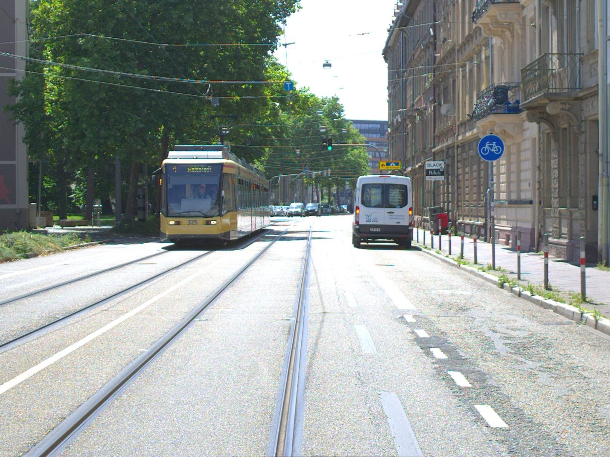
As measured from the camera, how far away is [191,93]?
5875 centimetres

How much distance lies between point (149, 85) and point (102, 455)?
4864cm

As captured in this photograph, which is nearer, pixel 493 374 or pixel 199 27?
pixel 493 374

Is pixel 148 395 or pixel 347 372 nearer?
pixel 148 395

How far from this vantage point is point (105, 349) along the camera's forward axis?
44.8 ft

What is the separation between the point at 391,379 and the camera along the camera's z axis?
1159cm

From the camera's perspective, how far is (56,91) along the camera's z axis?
59374 mm

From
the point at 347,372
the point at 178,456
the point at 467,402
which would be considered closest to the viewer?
the point at 178,456

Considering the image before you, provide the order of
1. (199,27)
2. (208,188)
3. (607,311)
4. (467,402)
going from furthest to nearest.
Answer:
1. (199,27)
2. (208,188)
3. (607,311)
4. (467,402)

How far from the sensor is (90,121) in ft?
193

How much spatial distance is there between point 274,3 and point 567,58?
29.1 m

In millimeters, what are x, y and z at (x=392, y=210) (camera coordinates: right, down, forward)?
(2998, -604, 44660)

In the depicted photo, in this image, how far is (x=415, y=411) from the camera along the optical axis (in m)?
9.73

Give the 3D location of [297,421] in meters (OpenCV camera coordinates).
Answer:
(-0.05, 1.39, 9.44)

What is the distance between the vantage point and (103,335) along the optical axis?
587 inches

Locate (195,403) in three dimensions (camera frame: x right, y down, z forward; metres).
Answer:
(-0.85, 1.35, 10.12)

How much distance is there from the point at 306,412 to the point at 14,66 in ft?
185

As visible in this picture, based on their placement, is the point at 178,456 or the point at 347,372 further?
the point at 347,372

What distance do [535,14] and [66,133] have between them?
26689mm

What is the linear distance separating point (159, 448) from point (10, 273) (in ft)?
69.0

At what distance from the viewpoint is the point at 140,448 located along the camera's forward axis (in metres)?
8.31

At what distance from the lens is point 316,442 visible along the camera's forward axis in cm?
843

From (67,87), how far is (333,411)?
169ft
